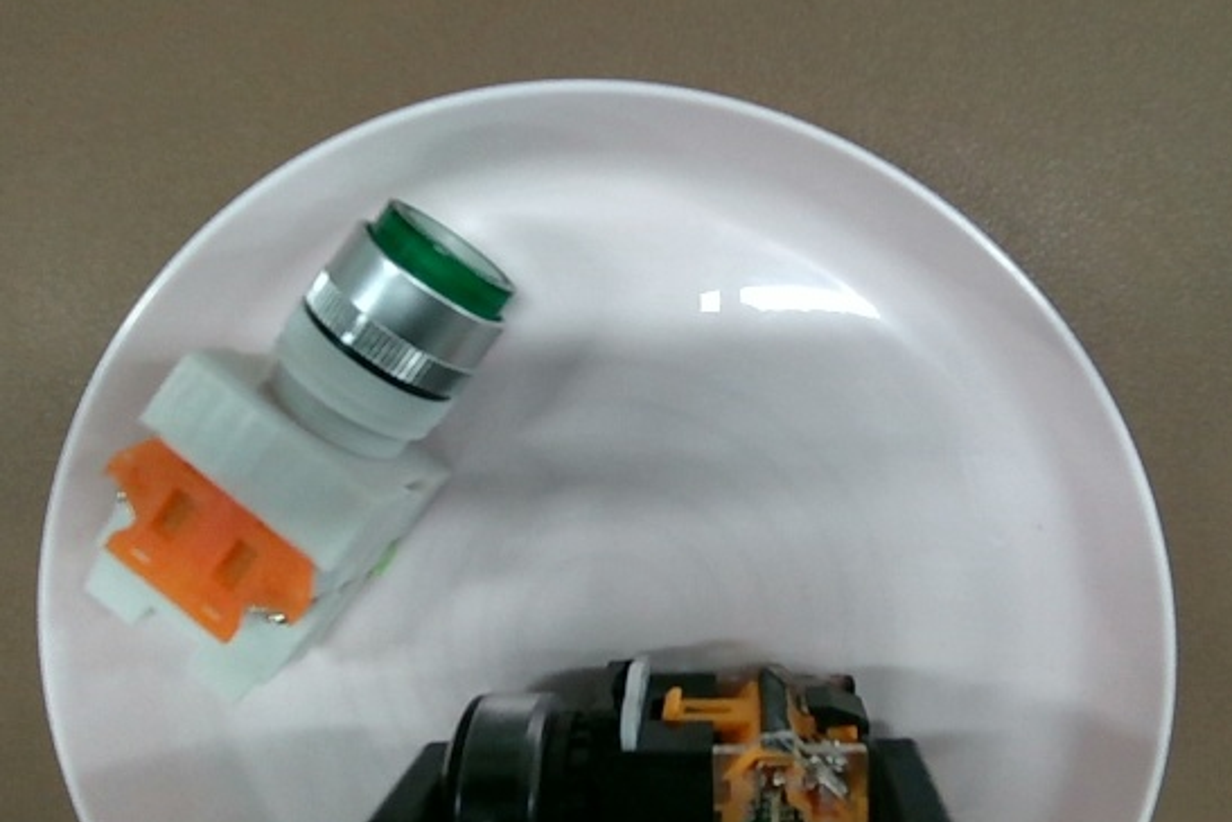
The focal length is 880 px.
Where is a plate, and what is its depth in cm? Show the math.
Pixel: (779, 421)
Endpoints: (52, 502), (1144, 483)
Size in the image = √((1144 − 52)² + (502 − 483)²) = 1092 px
Real size ≈ 17.3 cm
Depth = focal length × real size / size in the image = 880 × 17.3 / 1092 = 13.9 cm
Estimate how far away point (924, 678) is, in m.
0.155
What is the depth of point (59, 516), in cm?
14.0
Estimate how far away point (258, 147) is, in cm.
15.2
